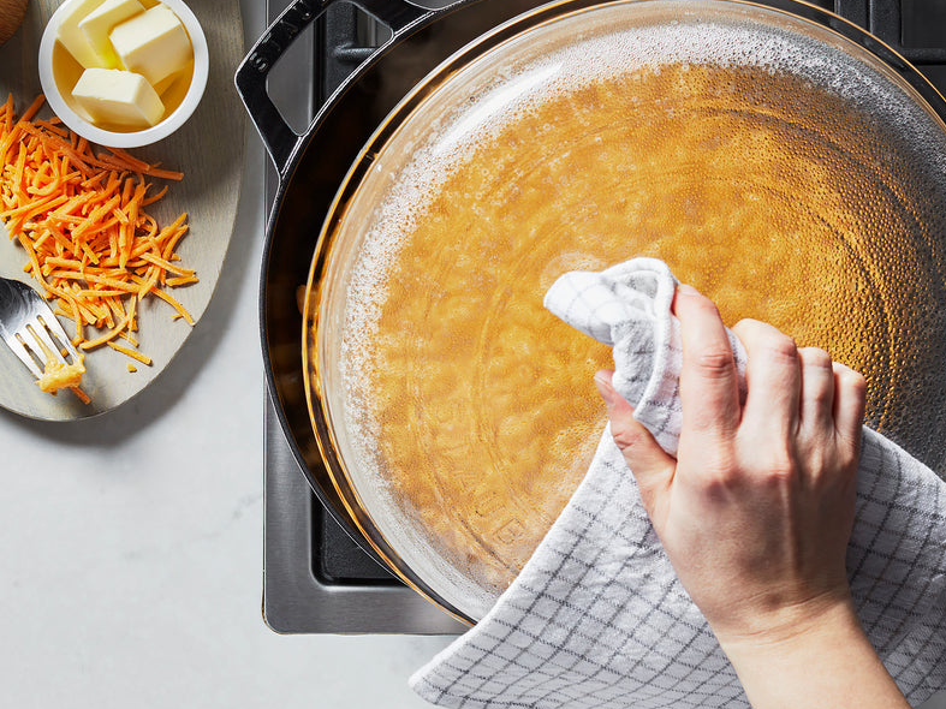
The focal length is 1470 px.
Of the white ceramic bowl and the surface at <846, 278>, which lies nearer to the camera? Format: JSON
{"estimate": "surface at <846, 278>"}
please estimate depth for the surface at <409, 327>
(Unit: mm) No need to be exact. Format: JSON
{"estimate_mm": 501}
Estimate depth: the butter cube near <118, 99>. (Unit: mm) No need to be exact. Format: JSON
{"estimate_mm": 680}
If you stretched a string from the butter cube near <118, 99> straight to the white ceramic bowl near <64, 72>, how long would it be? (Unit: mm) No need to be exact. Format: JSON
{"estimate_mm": 41}
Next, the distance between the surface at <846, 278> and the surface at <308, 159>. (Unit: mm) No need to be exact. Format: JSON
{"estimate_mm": 202}
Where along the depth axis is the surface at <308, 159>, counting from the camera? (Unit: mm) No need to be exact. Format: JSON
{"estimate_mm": 550}
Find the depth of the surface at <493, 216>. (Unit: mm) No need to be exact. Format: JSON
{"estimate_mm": 492}
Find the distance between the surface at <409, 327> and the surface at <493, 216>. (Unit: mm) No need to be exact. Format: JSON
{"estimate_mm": 48}
